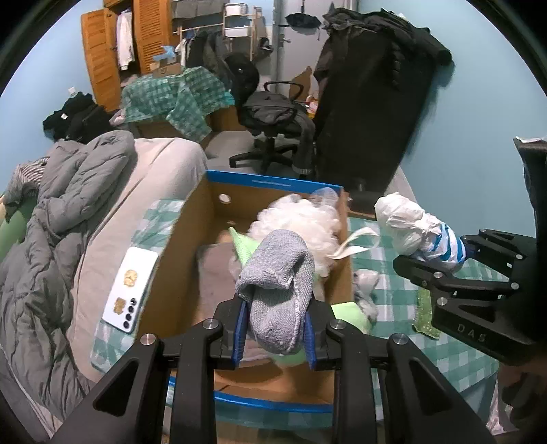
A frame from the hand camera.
Relative to where the grey sock @ (279, 287) is, is the cardboard box @ (273, 182) closer to the lens or farther from it? Answer: farther
Compared with 2 cm, is the grey sock @ (279, 287) narrower? Answer: no
Looking at the picture, is the grey sock @ (279, 287) down or up from the cardboard box @ (273, 182)? Just say which. Answer: down
